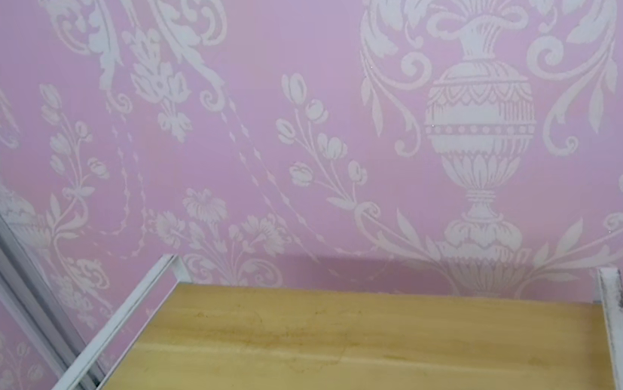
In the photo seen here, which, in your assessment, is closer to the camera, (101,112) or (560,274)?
(560,274)

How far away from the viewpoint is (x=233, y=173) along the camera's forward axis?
494mm

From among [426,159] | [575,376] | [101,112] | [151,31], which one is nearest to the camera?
[575,376]

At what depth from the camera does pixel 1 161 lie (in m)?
0.623

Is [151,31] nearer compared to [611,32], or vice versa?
[611,32]

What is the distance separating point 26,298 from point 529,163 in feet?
2.180

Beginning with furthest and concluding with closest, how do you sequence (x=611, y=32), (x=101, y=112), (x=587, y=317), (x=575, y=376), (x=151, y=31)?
(x=101, y=112) → (x=151, y=31) → (x=611, y=32) → (x=587, y=317) → (x=575, y=376)

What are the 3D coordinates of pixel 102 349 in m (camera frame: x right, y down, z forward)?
(-0.118, 0.084, 0.305)

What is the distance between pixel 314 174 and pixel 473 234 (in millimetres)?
148

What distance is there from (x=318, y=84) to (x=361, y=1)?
70mm

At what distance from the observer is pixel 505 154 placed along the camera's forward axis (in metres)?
0.372

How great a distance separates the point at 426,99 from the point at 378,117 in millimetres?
41

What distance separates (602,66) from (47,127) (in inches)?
20.27

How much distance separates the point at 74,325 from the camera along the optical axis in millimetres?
772

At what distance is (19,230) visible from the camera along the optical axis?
0.688 m

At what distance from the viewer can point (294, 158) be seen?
456mm

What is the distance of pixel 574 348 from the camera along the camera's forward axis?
0.819 feet

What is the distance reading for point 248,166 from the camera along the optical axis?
0.482 m

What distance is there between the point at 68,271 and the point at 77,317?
0.093 metres

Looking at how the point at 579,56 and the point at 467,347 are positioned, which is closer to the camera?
the point at 467,347

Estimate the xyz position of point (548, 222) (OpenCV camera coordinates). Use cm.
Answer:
(19.2, 2.1, 38.6)

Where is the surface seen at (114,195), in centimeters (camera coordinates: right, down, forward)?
(-20.7, 0.4, 58.1)

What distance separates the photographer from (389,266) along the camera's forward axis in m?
0.477
